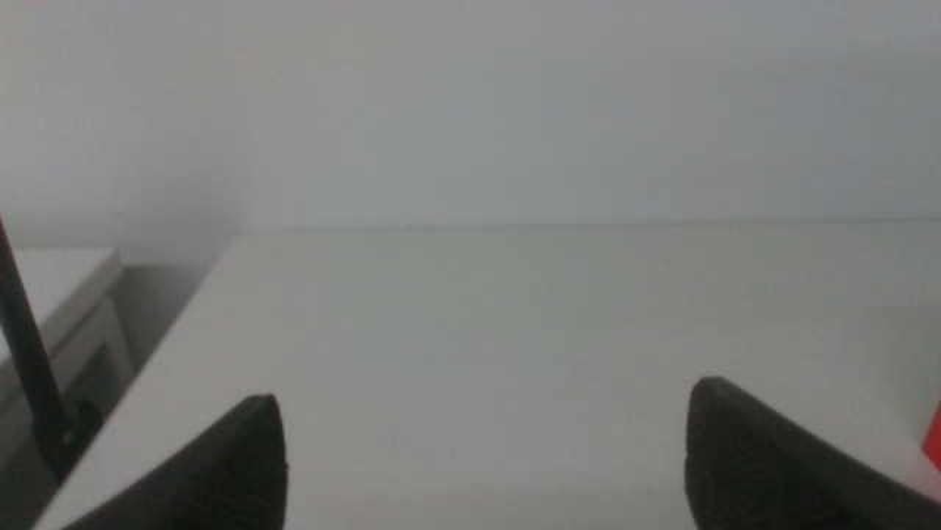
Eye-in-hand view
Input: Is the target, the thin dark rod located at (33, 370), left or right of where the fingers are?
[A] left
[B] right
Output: A
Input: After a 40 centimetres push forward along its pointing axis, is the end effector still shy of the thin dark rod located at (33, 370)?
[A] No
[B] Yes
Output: A
